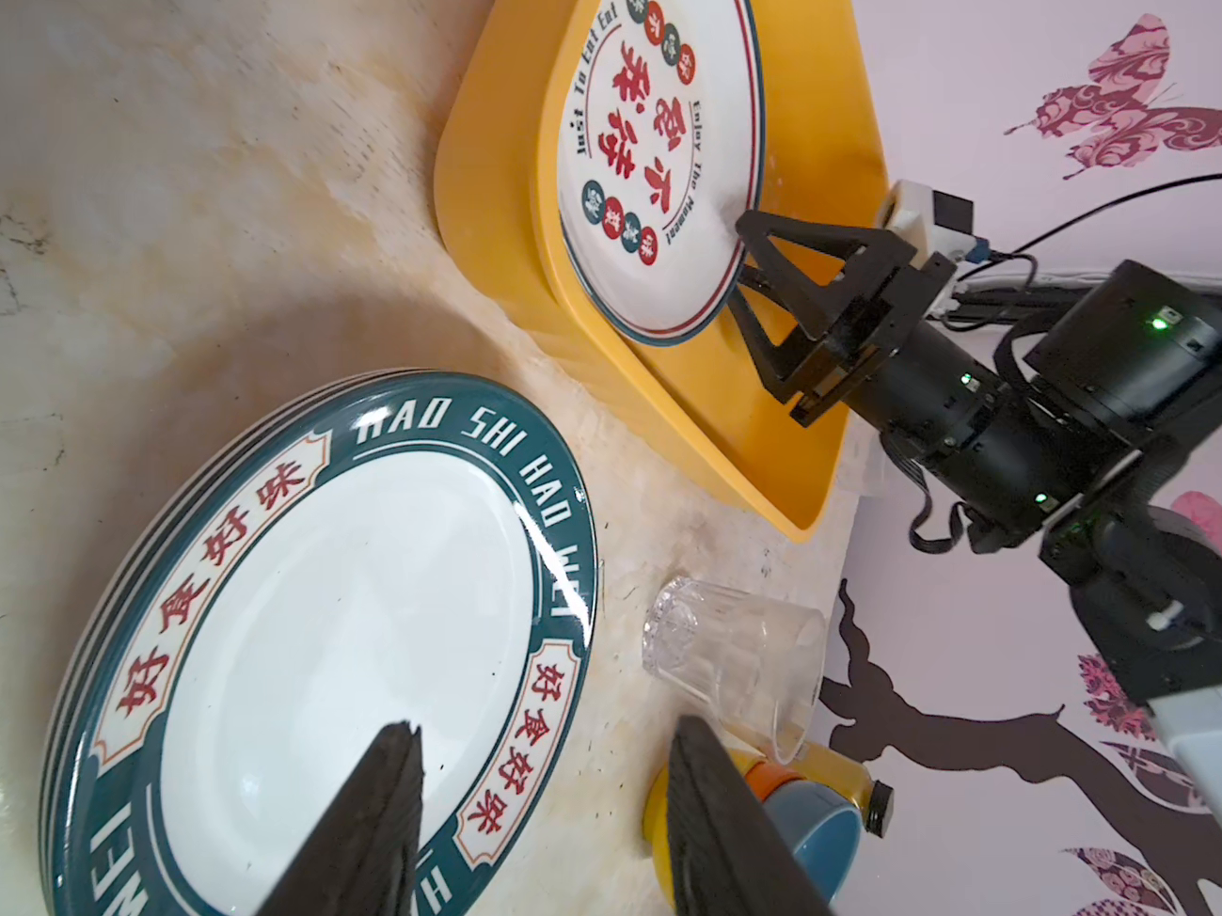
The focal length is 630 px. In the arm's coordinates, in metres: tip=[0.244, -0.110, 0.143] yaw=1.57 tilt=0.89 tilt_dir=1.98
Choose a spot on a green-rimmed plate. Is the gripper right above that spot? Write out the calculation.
Green-rimmed plate: pixel (329, 644)
Spot straight below the gripper: (215, 566)
Gap right in the image: about 0.041 m
Gap up in the image: about -0.043 m
Image right, in the arm's axes = (cos(yaw), sin(yaw)) = (cos(1.57), sin(1.57)) = (0.001, 1.000)
Image up, in the arm's axes = (-sin(yaw), cos(yaw)) = (-1.000, 0.001)
Move = gap right * image right + gap up * image up = 0.041 * (0.001, 1.000) + (-0.043) * (-1.000, 0.001) = (0.043, 0.041) m
New position = tip + move = (0.244, -0.110) + (0.043, 0.041) = (0.287, -0.069) m
Distance to move = sqrt(0.043^2 + 0.041^2) = 0.059 m
Lined up (within 0.02 m)? 0.059 >= 0.02, so no
